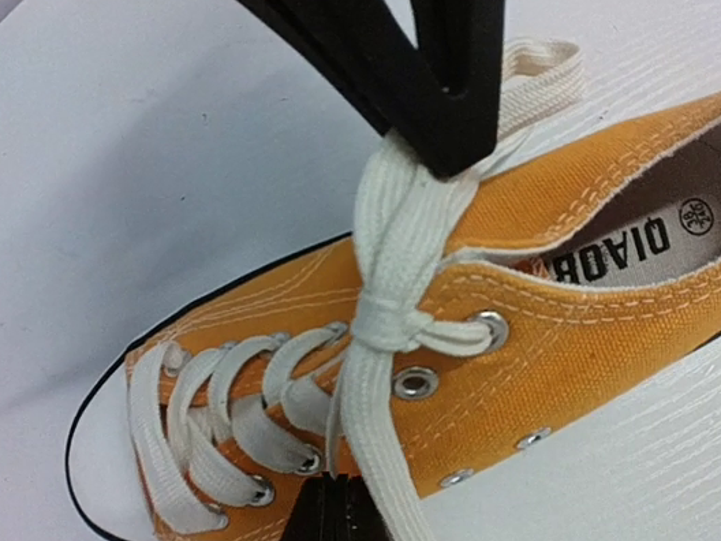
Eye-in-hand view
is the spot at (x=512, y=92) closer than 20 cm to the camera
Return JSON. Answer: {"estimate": true}
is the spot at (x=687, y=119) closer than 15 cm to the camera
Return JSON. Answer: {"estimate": true}
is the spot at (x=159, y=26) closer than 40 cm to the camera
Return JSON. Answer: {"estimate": true}
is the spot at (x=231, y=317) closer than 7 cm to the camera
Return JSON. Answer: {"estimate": false}
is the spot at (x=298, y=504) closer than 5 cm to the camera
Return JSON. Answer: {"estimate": false}
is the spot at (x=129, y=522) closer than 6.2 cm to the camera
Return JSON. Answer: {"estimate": false}
